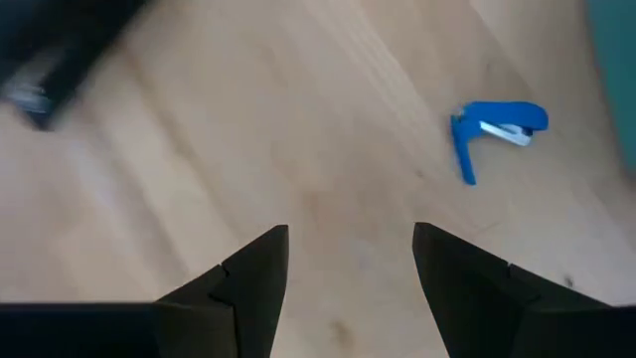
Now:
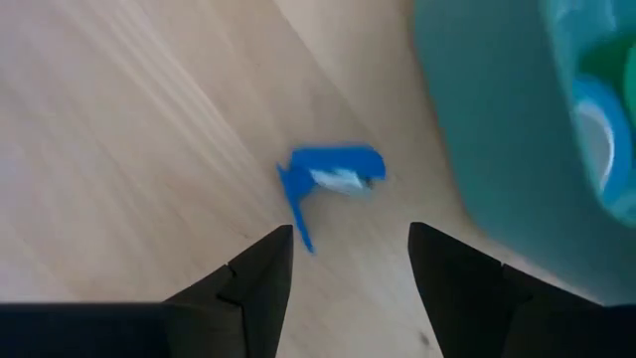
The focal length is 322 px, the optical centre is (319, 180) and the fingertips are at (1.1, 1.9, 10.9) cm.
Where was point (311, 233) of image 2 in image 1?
[474, 169]
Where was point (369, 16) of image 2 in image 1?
out of view
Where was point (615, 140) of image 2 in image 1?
out of view
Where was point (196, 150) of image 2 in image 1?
[386, 105]
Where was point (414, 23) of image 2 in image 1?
out of view
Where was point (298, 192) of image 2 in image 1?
[465, 137]
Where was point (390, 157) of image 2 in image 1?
[553, 113]
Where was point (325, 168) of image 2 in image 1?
[491, 121]
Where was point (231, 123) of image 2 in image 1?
[415, 86]
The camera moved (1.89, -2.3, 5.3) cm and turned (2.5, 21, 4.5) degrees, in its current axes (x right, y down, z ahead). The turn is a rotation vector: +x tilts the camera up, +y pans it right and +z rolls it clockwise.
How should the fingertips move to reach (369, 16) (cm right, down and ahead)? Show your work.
Same point in image 1: out of view, so can't triangulate
Depth ≈ 14.2 cm
Right of the camera = (x - centre x) × depth / focal length = (369 - 319) × 14.2 / 322 = 2.2 cm
Down from the camera = (y - centre y) × depth / focal length = (16 - 180) × 14.2 / 322 = -7.2 cm
Offset = (right, down, depth) - fingertips = (2.2, -7.2, 14.2) - (1.1, 1.9, 10.9) = (1.1, -9.1, 3.3) cm
Between the fingers? no
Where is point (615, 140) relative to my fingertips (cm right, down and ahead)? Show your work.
Same point in image 1: out of view, so can't triangulate
Depth ≈ 12.8 cm
Right of the camera = (x - centre x) × depth / focal length = (615 - 319) × 12.8 / 322 = 11.8 cm
Down from the camera = (y - centre y) × depth / focal length = (140 - 180) × 12.8 / 322 = -1.6 cm
Offset = (right, down, depth) - fingertips = (11.8, -1.6, 12.8) - (1.1, 1.9, 10.9) = (10.7, -3.5, 1.9) cm
Between the fingers? no
